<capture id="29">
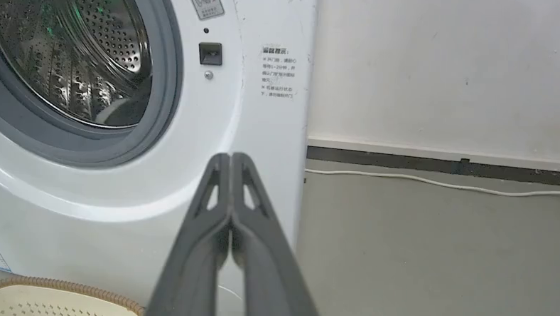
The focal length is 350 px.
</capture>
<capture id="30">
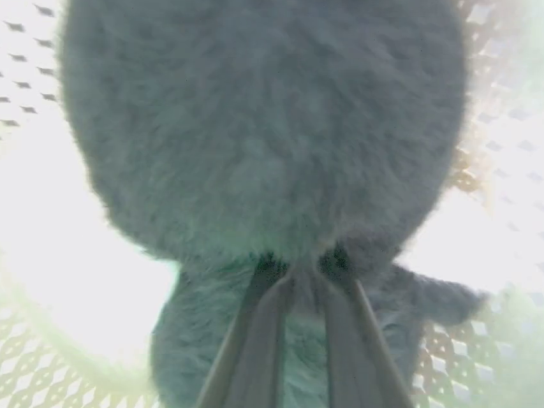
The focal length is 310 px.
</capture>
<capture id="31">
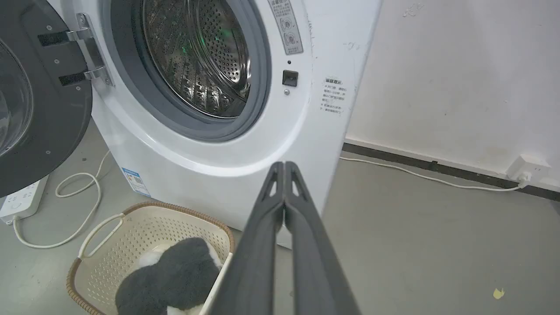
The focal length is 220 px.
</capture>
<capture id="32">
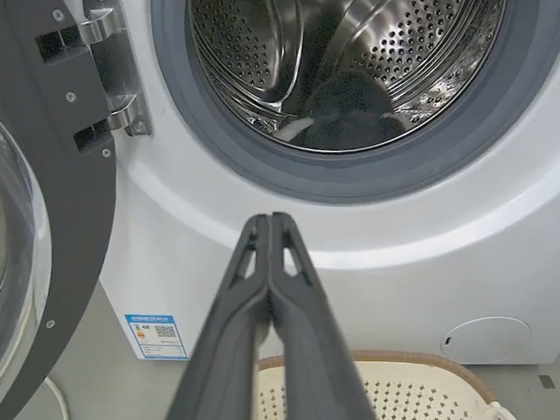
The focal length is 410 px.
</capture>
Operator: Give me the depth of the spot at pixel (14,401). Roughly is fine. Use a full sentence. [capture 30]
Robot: The spot at pixel (14,401) sits 167 mm from the camera.
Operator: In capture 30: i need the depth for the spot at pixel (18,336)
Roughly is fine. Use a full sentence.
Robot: The estimated depth of the spot at pixel (18,336) from the camera is 187 mm.
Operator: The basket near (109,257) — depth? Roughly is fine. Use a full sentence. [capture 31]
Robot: The basket near (109,257) lies at roughly 481 mm from the camera.
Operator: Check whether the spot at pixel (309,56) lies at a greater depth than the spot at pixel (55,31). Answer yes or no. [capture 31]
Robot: No
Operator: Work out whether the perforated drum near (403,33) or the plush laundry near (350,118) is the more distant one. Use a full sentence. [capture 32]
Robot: Of the perforated drum near (403,33) and the plush laundry near (350,118), the one farther from the camera is the perforated drum.
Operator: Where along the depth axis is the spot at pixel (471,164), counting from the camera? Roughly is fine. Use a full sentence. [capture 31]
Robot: The picture puts the spot at pixel (471,164) at a depth of 801 mm.
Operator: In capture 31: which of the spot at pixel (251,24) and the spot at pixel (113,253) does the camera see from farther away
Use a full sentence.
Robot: Comparing the spot at pixel (251,24) with the spot at pixel (113,253), the object at greater depth is the spot at pixel (113,253).
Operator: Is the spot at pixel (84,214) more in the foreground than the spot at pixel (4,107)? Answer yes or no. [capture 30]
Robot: No
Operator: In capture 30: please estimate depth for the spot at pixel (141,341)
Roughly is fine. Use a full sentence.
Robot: The spot at pixel (141,341) lies at roughly 226 mm from the camera.
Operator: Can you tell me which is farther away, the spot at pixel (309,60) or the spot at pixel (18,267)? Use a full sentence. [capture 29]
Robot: Looking at the spot at pixel (309,60) and the spot at pixel (18,267), the one further back is the spot at pixel (18,267).
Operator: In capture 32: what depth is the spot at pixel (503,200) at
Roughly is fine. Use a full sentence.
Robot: The camera is separated from the spot at pixel (503,200) by 424 mm.
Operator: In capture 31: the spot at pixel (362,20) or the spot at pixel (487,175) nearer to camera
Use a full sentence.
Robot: Weighing the spot at pixel (362,20) against the spot at pixel (487,175) for camera distance, the nearer is the spot at pixel (362,20).
